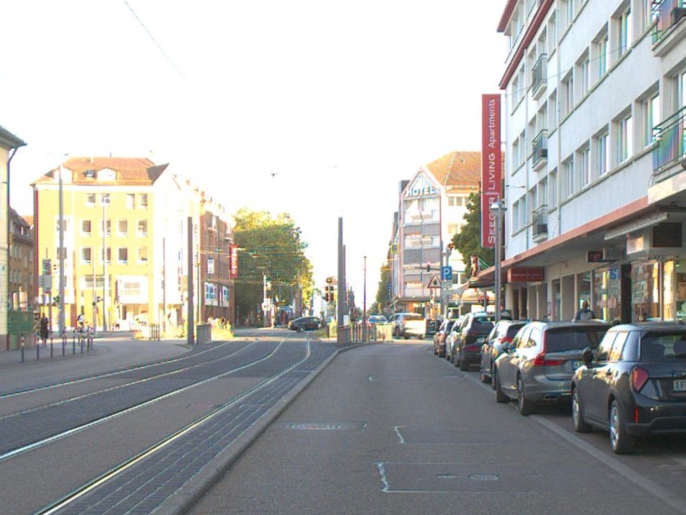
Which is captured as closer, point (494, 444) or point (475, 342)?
point (494, 444)

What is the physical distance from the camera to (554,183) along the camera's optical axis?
4501 cm

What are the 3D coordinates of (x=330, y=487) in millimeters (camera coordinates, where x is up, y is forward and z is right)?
(-2013, 10627, -117)

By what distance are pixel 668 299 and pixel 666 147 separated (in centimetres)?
339

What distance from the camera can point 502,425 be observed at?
1681cm

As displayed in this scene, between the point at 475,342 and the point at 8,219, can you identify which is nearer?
the point at 475,342

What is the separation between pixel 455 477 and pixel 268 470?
194 cm

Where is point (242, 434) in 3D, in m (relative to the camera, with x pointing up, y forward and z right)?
(-2.11, 14.49, -1.25)

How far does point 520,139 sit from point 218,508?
46.4 metres

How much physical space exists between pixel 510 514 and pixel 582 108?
30386mm

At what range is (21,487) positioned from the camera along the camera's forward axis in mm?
10036

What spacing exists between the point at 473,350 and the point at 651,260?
6.57 metres

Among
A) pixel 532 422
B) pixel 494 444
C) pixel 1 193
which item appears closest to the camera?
pixel 494 444

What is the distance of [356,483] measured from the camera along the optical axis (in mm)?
10780

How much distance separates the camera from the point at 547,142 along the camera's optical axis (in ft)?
155

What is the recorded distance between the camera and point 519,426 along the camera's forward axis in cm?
1669

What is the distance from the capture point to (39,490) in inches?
388

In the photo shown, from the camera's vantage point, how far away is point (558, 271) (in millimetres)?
42760

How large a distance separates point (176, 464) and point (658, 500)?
4.68 m

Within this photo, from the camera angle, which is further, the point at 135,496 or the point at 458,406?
the point at 458,406

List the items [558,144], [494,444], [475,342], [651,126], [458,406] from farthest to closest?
1. [558,144]
2. [475,342]
3. [651,126]
4. [458,406]
5. [494,444]

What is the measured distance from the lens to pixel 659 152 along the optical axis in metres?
27.5

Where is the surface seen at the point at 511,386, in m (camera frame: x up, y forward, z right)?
(-2.16, 20.16, 2.96)
